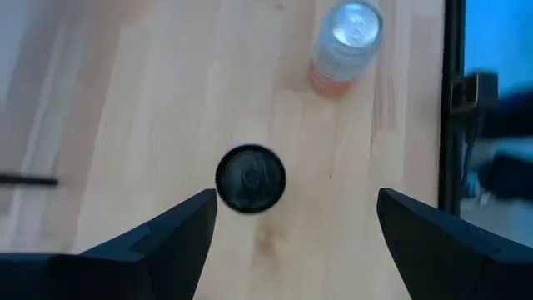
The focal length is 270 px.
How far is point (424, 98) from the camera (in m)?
0.375
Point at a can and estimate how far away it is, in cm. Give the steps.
Position in the image: (348, 42)
Edge pixels: (318, 38), (372, 57)
Size in the image = √((372 - 318)² + (57 - 38)²) = 57 px
Real size ≈ 5.9 cm
Distance = focal length × real size / size in the image = 270 × 5.9 / 57 = 27.9 cm
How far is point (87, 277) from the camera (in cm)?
4.3
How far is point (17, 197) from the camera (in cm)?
35.9
